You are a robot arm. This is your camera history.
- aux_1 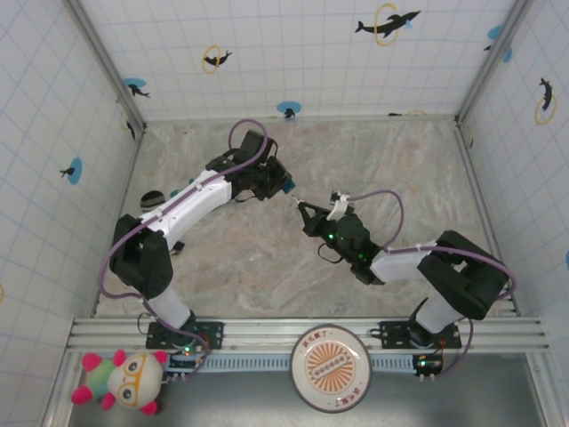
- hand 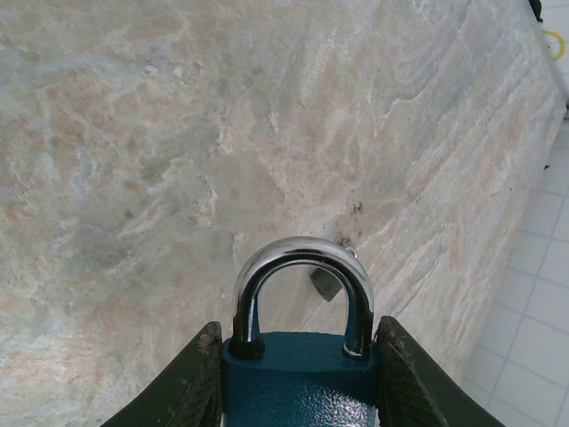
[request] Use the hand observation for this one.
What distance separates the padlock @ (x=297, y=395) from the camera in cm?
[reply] 9
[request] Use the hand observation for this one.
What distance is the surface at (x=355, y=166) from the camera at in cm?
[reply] 33
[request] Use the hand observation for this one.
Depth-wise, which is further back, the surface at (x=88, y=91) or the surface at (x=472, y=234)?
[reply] surface at (x=472, y=234)
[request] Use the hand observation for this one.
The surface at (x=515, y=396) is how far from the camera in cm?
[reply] 60
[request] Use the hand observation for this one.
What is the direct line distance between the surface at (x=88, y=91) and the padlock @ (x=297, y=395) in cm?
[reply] 19
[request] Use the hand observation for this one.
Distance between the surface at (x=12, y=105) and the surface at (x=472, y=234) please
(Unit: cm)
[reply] 50
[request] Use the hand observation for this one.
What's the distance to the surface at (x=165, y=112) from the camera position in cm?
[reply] 22
